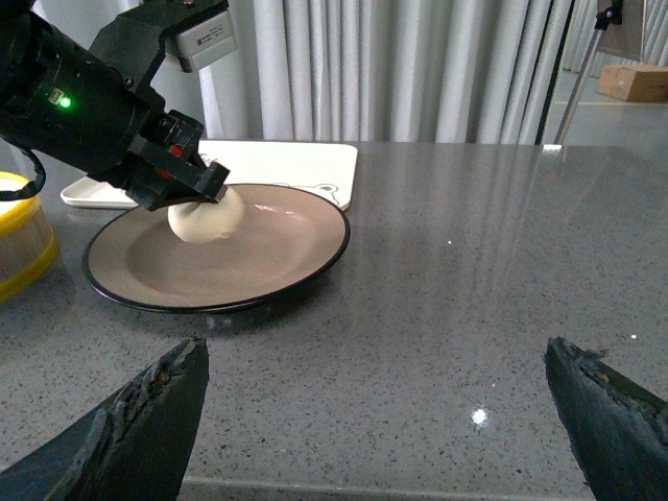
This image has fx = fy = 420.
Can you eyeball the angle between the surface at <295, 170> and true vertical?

88°

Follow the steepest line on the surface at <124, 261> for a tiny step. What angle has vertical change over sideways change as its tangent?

29°

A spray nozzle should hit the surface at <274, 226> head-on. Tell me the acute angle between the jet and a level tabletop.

77°

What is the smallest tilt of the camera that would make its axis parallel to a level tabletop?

30°

